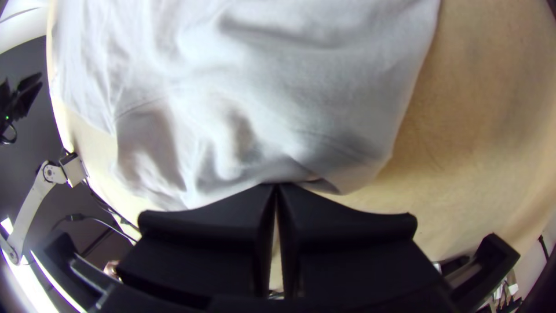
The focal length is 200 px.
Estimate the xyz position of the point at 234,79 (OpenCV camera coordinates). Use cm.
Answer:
(-2.1, -2.6, 9.4)

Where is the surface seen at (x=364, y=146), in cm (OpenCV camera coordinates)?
(4.0, 0.6, 8.6)

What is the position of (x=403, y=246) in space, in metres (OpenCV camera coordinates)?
(0.030, 0.027, 0.035)

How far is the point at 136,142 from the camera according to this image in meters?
0.138

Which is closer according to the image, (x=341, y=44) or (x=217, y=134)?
(x=341, y=44)

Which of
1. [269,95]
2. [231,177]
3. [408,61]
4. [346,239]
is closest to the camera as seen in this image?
[346,239]

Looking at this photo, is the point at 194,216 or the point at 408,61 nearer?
the point at 194,216

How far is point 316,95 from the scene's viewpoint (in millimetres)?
85

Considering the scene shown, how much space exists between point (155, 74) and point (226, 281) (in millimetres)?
128

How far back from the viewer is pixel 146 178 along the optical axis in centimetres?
15.8

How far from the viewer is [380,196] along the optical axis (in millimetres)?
97

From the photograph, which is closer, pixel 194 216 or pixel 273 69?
pixel 194 216

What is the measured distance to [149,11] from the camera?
91 mm

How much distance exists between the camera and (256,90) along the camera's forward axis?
0.093 meters

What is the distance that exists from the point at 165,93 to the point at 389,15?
133 millimetres

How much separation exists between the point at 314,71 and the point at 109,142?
9.37 inches

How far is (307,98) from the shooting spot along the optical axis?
0.087 metres

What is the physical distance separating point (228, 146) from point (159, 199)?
0.422ft

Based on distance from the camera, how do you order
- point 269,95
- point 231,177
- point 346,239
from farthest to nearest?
point 231,177, point 269,95, point 346,239

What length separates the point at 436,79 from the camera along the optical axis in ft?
0.215

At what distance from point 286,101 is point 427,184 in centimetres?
9.1

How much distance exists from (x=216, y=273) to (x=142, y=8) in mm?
148

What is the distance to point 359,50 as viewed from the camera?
7.3cm
